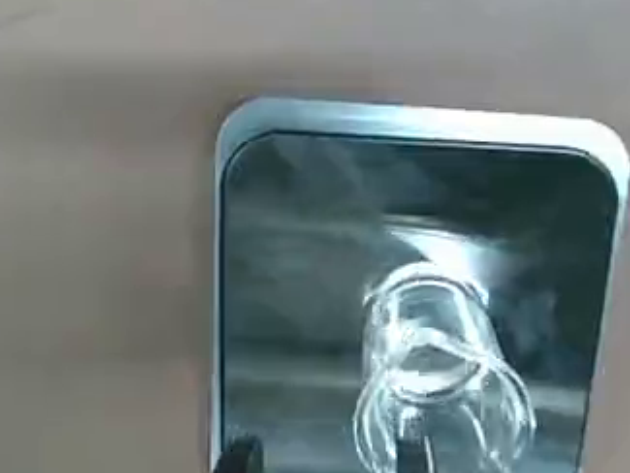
Tell which is farther away: the surface at 468,173 or the surface at 22,375. Answer: surface at 22,375
what is distance of the small measuring cup near 442,388 to the camera
In inches, please. Answer: 10.5
Estimate the camera's range to the dark plate near 295,243. In inches, please. Answer: 10.6
Judge whether the surface at 582,39 lies more than 7 inches away from the camera. Reply YES or NO. Answer: YES.
